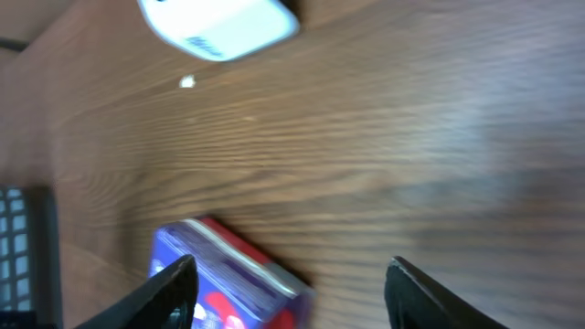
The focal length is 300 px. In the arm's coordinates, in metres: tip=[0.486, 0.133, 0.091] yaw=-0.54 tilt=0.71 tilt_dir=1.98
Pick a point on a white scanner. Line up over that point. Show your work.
White scanner: pixel (218, 28)
Spot straight below the gripper: (385, 217)
Gap right in the picture ≈ -0.098 m
Gap up in the picture ≈ 0.119 m
Picture right, in the arm's axes = (cos(yaw), sin(yaw)) = (cos(-0.54), sin(-0.54)) = (0.858, -0.514)
Picture up, in the arm's axes = (-sin(yaw), cos(yaw)) = (0.514, 0.858)
Move = gap right * picture right + gap up * picture up = -0.098 * (0.858, -0.514) + 0.119 * (0.514, 0.858) = (-0.023, 0.152) m
New position = tip + move = (0.486, 0.133) + (-0.023, 0.152) = (0.463, 0.285) m
Length of the move = sqrt((-0.023)^2 + 0.152^2) = 0.154 m
Already lined up (within 0.02 m)? 0.154 >= 0.02, so no
